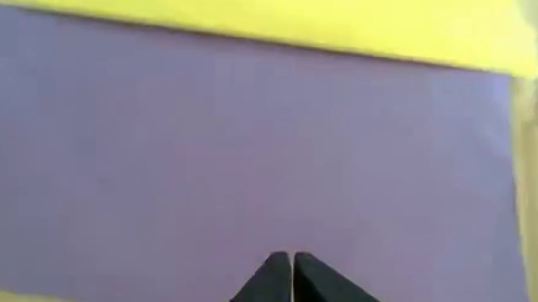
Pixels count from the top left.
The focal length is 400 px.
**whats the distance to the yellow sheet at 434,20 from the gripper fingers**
8.3in

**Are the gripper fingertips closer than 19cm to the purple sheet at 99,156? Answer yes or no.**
yes

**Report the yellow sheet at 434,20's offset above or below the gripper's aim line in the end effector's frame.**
up: 3.1in

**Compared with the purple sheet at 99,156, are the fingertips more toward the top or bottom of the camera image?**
bottom

